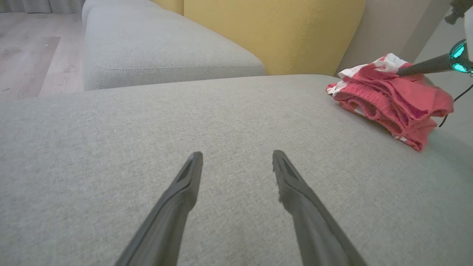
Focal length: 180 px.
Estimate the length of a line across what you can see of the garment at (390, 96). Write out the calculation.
Real span ≈ 16.3 cm
Endpoints: (353, 67), (432, 129)
Apparent span = √((432 - 353)² + (129 - 67)²) = 100 px
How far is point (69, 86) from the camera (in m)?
0.946
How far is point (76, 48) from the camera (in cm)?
137.6
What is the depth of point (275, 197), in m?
0.152
